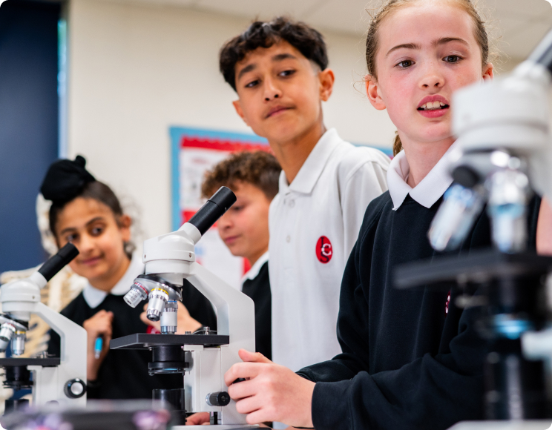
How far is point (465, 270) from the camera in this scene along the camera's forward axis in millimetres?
530

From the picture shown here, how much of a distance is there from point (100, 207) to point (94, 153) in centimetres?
76

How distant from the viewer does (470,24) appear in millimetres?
1162

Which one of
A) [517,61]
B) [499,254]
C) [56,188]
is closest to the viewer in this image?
[499,254]

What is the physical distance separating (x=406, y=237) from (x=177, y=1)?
2.30m

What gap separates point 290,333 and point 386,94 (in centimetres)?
70

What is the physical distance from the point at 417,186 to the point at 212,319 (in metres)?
1.11

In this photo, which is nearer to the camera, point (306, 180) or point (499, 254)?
point (499, 254)

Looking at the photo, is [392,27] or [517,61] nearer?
[392,27]

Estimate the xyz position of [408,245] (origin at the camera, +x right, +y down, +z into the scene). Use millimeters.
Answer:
(233, 54, 1102)

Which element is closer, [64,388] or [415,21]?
[415,21]

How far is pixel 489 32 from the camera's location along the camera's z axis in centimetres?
132

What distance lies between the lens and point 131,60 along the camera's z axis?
2.98 m

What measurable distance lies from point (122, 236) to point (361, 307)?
1.26m

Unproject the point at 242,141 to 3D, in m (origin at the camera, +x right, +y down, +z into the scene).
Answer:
(-0.17, -0.37, 3.16)

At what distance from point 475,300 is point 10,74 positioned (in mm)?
2758

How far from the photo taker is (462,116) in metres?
0.55

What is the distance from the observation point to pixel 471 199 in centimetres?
58

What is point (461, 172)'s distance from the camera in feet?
1.85

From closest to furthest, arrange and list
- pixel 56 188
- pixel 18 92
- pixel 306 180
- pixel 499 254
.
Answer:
pixel 499 254 < pixel 306 180 < pixel 56 188 < pixel 18 92

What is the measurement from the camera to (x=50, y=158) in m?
2.89

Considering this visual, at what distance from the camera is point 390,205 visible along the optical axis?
121cm

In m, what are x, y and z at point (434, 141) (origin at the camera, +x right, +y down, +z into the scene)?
(0.29, -0.13, 1.14)
